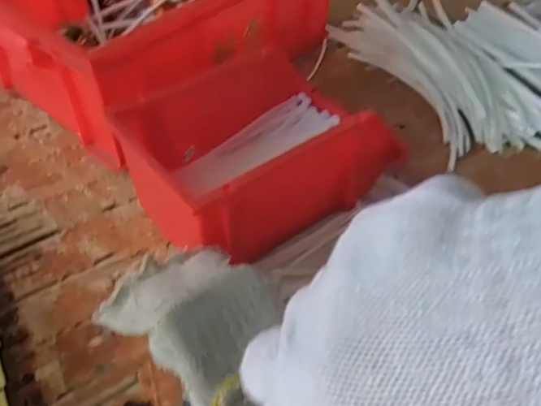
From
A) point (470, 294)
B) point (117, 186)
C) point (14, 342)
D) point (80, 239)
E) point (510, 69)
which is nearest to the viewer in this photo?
point (470, 294)

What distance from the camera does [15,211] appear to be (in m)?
0.542

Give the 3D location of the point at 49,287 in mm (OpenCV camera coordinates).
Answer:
(-197, 76, 471)

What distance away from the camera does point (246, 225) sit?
1.466ft

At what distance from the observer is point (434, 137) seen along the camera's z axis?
0.624 m

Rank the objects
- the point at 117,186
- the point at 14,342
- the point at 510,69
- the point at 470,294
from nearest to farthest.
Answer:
the point at 470,294, the point at 14,342, the point at 117,186, the point at 510,69

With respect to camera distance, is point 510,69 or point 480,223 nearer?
point 480,223

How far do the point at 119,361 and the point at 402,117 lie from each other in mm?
438

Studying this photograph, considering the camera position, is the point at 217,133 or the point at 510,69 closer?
the point at 217,133

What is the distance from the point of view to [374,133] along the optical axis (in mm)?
479

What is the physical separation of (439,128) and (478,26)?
0.709ft

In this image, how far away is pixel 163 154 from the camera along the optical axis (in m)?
0.514

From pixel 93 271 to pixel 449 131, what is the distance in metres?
0.426

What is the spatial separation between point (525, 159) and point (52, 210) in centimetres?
51.3

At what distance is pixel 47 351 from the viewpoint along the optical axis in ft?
1.400

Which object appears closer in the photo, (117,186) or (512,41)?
(117,186)

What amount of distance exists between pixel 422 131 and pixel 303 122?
0.162 metres

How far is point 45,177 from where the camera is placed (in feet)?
1.892

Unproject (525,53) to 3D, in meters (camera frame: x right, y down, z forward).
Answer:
(0.331, -0.194, 0.685)

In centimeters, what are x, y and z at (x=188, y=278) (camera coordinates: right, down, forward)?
(-5.6, 5.1, 35.8)

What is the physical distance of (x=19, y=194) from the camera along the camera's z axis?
557mm

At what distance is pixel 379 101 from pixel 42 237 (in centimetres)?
43.7

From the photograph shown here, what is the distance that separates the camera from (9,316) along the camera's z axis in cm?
44.9
